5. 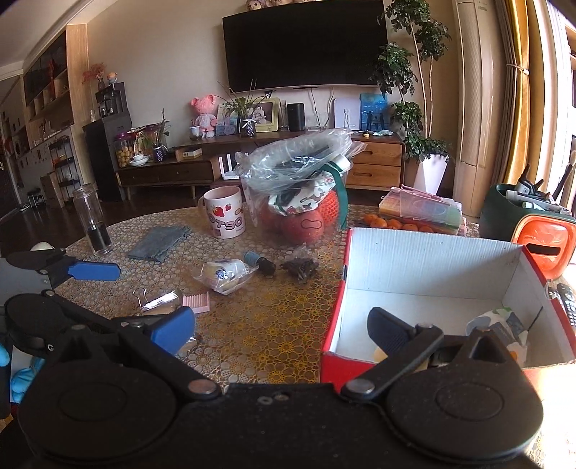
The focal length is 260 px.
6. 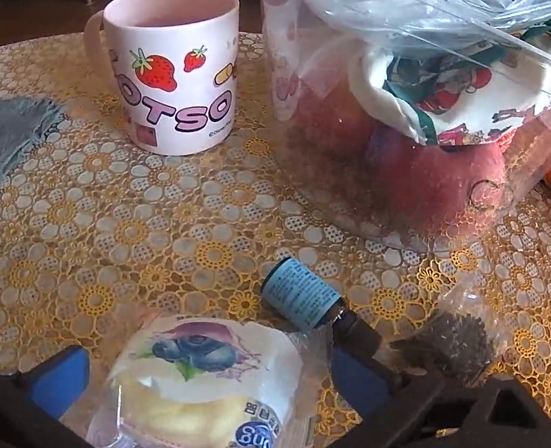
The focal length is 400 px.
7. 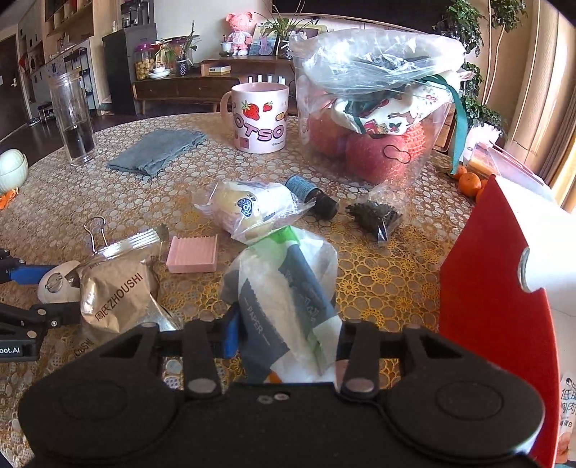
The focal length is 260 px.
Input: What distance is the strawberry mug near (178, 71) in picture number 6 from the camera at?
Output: Its depth is about 8.1 inches.
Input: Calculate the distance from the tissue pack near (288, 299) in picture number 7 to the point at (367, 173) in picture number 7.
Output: Straight line: 9.7 inches.
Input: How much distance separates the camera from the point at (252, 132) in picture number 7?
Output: Somewhere near 13.7 inches.
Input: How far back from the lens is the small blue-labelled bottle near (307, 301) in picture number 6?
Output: That's 7.0 inches.
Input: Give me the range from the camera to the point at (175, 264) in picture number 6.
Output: 8.2 inches, roughly.
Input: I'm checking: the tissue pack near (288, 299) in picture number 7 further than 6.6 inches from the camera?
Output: no
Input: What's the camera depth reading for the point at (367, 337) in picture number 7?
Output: I'd estimate 3.2 inches.
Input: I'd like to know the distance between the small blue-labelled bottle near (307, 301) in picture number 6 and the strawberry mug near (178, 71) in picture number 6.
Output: The distance is about 5.5 inches.
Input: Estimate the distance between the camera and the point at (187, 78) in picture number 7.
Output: 64.3 inches, roughly.
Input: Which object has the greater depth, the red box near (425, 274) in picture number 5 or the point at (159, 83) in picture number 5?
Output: The point at (159, 83) in picture number 5 sits farther back.
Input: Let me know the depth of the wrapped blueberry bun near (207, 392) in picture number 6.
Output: About 4.8 inches.
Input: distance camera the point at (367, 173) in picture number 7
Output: Somewhere near 12.1 inches.
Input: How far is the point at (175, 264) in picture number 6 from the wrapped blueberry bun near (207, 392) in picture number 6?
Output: Estimated: 3.8 inches.
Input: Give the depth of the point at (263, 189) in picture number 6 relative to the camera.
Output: 9.8 inches, roughly.
